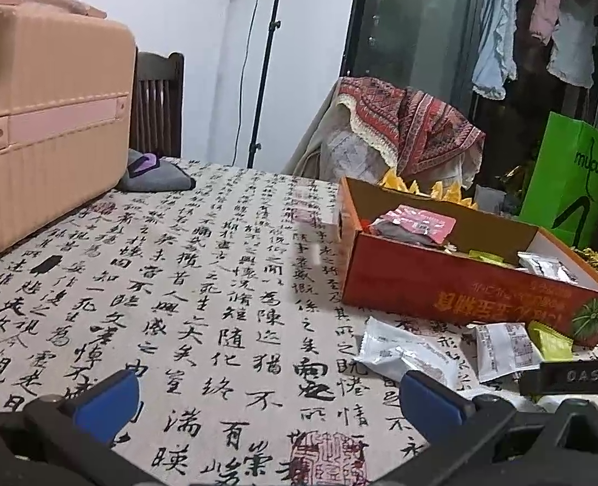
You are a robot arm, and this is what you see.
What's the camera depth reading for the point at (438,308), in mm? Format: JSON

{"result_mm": 366}

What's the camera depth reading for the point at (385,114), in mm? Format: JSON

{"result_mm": 1274}

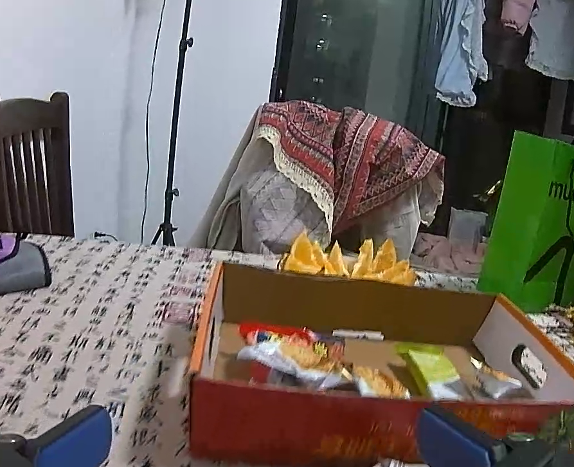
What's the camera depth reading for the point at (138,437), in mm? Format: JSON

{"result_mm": 315}

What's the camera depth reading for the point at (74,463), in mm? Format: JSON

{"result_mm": 101}

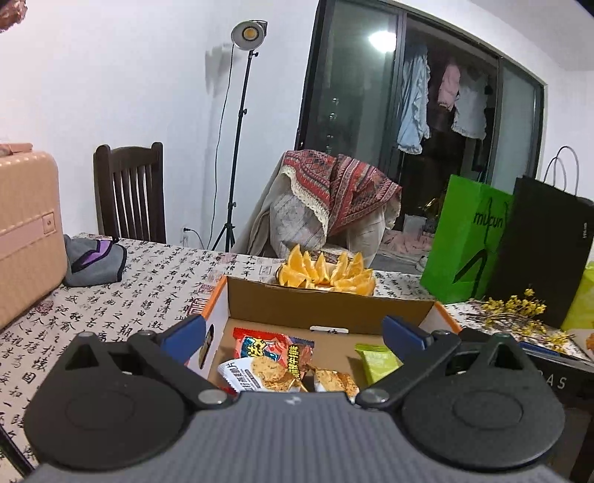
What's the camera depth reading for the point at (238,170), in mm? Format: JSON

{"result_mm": 1633}

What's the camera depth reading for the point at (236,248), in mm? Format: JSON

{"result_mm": 1467}

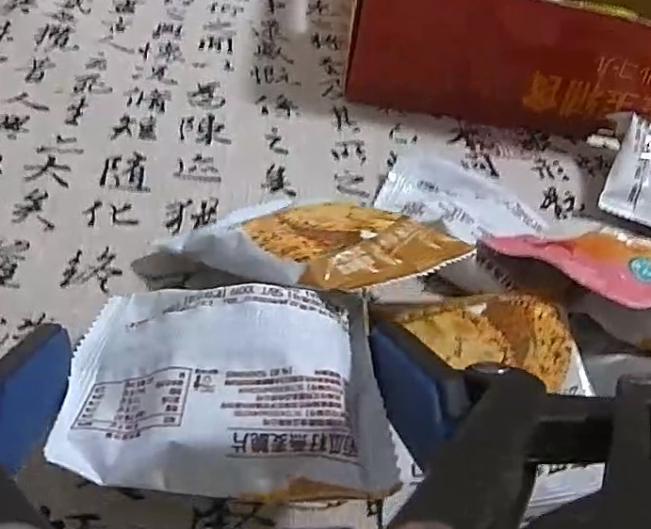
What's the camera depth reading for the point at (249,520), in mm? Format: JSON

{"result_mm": 160}

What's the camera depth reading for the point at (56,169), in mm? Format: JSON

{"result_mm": 251}

